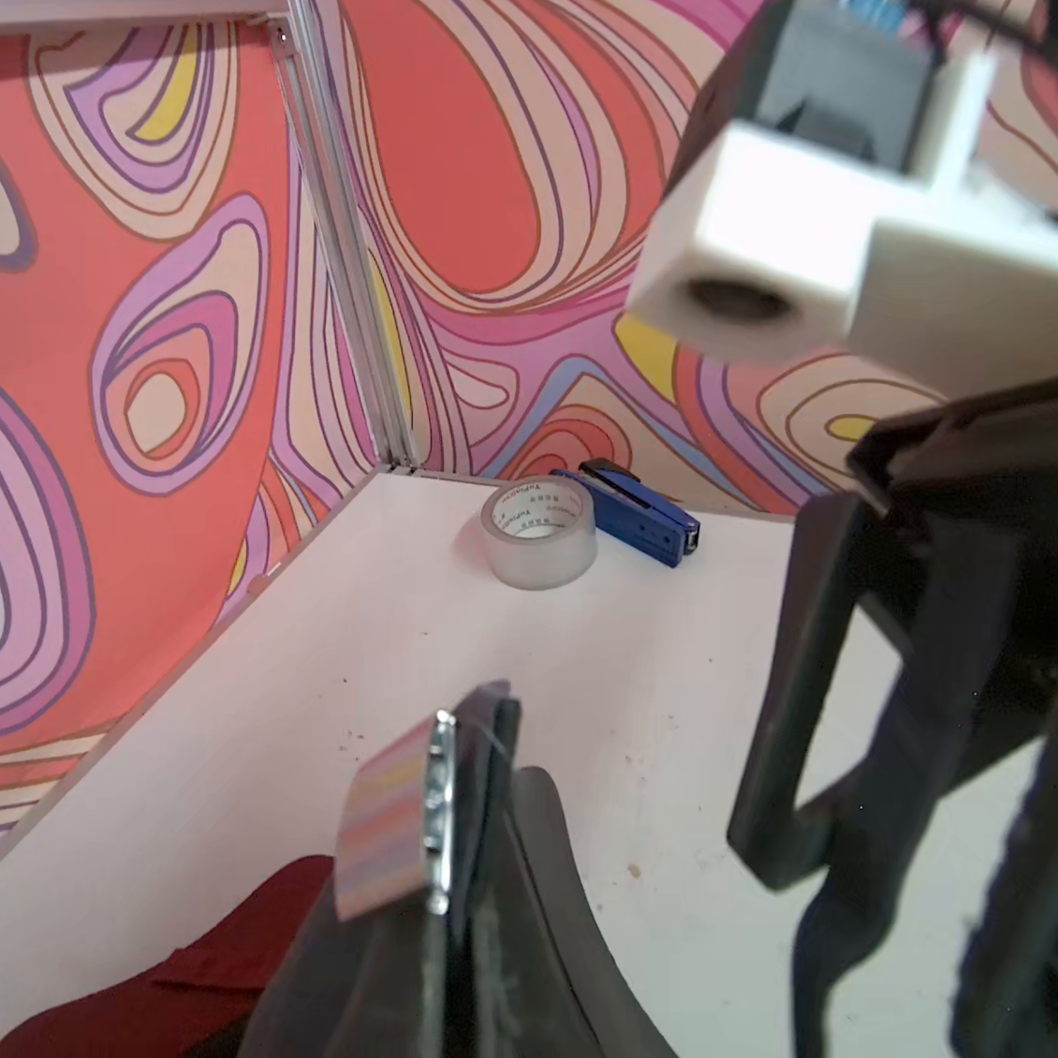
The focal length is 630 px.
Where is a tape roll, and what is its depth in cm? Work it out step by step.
Pixel: (542, 509)
Edges: (483, 539), (595, 527)
Size in the image = sqrt((595 - 483)^2 + (539 - 527)^2) = 113 px
Real size: about 9.3 cm
Depth = focal length * real size / size in the image = 630 * 9.3 / 113 = 51.8 cm
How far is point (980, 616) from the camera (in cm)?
10.2
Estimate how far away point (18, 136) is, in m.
0.433
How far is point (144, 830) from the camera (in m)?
0.418
